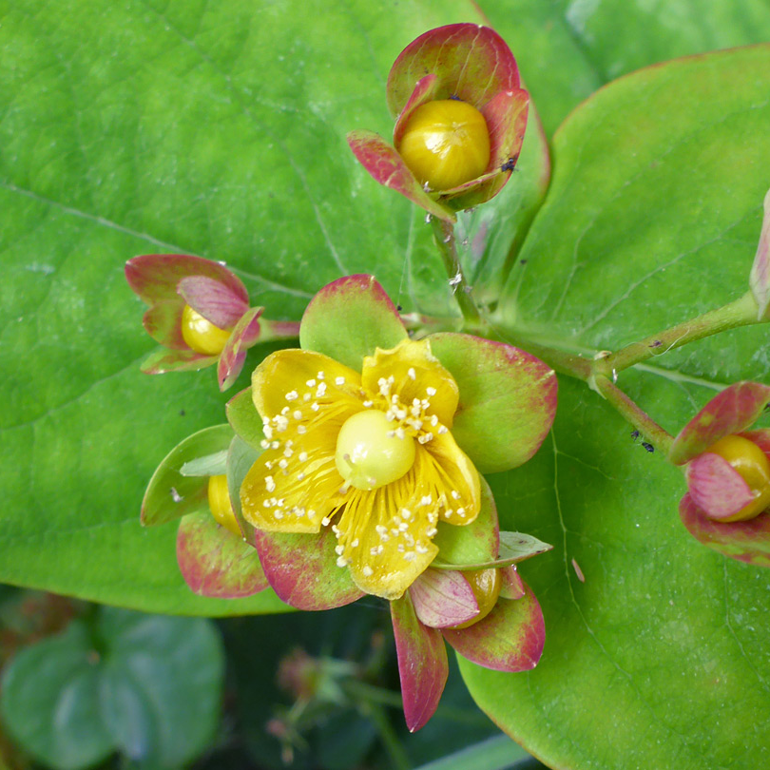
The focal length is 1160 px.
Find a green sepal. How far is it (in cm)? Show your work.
Location: (497, 399)
Endpoints: (468, 335), (525, 461)
Size in the image = sqrt((525 - 468)^2 + (461 - 335)^2) = 138 px
Physical size: about 1.1 cm
Depth = focal length * physical size / size in the image = 1160 * 1.1 / 138 = 9.2 cm
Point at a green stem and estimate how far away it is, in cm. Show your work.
Location: (680, 336)
Endpoints: (598, 369), (754, 305)
Size in the image = sqrt((754 - 598)^2 + (369 - 305)^2) = 169 px
Physical size: about 1.4 cm
Depth = focal length * physical size / size in the image = 1160 * 1.4 / 169 = 9.6 cm
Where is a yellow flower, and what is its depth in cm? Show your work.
Location: (362, 459)
Endpoints: (286, 350), (432, 560)
Size in the image = sqrt((432 - 286)^2 + (560 - 350)^2) = 256 px
Physical size: about 2.1 cm
Depth = focal length * physical size / size in the image = 1160 * 2.1 / 256 = 9.5 cm
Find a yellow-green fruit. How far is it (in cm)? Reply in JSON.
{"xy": [445, 144], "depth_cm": 9.5}
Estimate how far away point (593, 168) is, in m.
0.120
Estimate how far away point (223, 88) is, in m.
0.120
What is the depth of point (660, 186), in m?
0.118
